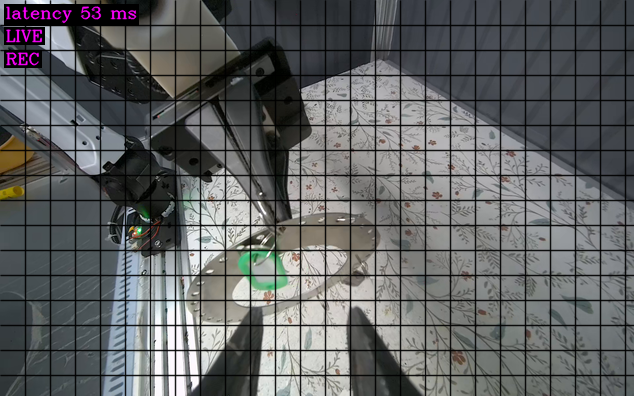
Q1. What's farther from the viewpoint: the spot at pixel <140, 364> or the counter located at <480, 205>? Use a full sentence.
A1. Measured from the camera, the farther of the spot at pixel <140, 364> and the counter located at <480, 205> is the counter located at <480, 205>.

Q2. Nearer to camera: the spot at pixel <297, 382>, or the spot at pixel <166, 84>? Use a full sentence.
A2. Out of the spot at pixel <297, 382> and the spot at pixel <166, 84>, closest to the camera is the spot at pixel <166, 84>.

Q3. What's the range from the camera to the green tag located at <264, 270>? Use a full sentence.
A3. The camera depth at the green tag located at <264, 270> is 11.8 cm.

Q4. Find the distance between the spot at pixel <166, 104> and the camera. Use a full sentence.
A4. The depth of the spot at pixel <166, 104> is 14.6 cm.

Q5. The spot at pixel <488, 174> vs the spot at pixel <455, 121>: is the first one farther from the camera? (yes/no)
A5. no

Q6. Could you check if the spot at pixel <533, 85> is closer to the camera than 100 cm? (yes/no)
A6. yes

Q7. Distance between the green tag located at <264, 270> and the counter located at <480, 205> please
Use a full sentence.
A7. The straight-line distance between the green tag located at <264, 270> and the counter located at <480, 205> is 43.8 cm.

